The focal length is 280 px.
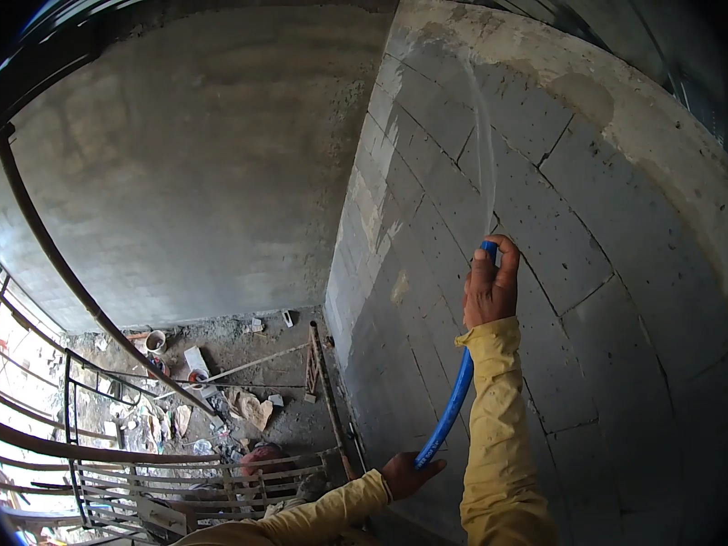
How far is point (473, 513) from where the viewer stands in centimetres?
23.5

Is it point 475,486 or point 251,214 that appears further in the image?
point 251,214

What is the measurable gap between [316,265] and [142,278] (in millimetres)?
1740

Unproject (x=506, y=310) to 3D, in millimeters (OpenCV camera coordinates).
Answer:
(168, 42, 296)

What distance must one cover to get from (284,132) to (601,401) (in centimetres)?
189.7

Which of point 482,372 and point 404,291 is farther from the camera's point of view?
point 404,291

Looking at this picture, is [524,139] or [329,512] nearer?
[329,512]

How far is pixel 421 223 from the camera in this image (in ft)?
3.689

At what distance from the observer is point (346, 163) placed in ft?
5.926

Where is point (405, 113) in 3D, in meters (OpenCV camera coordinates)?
(0.186, -0.730, 1.113)

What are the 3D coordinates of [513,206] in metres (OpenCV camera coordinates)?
(0.404, -0.186, 0.667)

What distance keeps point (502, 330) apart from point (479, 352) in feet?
0.129

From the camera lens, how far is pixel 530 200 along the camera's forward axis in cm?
60.9

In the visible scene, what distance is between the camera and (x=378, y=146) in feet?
4.660

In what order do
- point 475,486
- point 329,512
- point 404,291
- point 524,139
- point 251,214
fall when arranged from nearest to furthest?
point 475,486, point 329,512, point 524,139, point 404,291, point 251,214

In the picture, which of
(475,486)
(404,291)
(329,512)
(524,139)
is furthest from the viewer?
(404,291)

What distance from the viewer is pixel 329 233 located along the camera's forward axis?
2329 millimetres

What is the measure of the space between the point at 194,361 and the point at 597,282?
3136 mm

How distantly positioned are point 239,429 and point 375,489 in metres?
2.657

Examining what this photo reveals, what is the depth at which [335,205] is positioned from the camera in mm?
2108

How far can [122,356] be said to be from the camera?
7.589 ft

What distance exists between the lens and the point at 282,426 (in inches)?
96.92

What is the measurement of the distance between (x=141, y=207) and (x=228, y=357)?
184.4 cm
